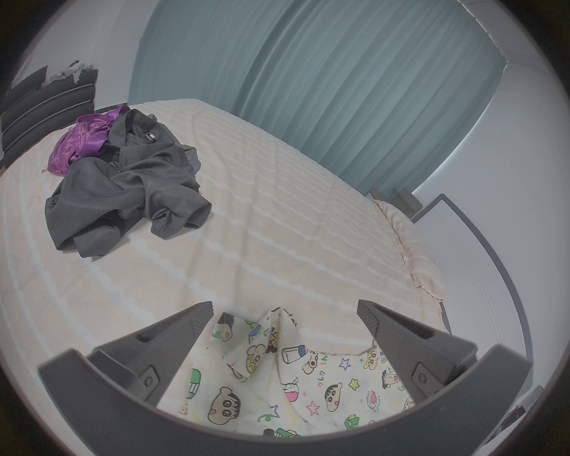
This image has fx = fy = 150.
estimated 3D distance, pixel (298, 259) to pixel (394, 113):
136 centimetres
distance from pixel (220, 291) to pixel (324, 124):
129 centimetres
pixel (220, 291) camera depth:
21 centimetres
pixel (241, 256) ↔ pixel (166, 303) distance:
14 centimetres
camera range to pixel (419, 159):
105 centimetres
